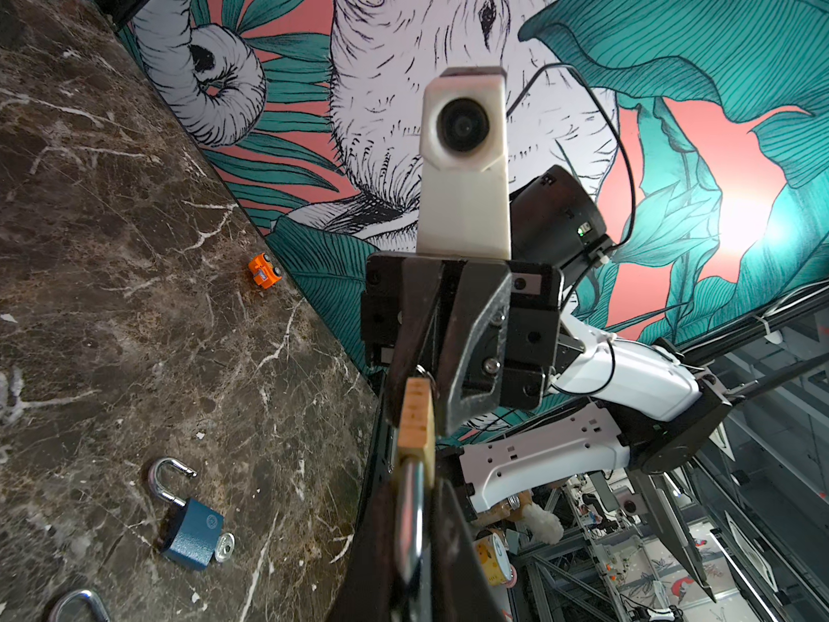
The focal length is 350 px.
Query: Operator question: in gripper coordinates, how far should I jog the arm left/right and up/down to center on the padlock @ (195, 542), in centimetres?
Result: You'd move 16 centimetres to the left and 18 centimetres down.
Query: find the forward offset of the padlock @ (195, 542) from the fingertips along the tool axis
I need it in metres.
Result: About 0.10 metres, forward only.
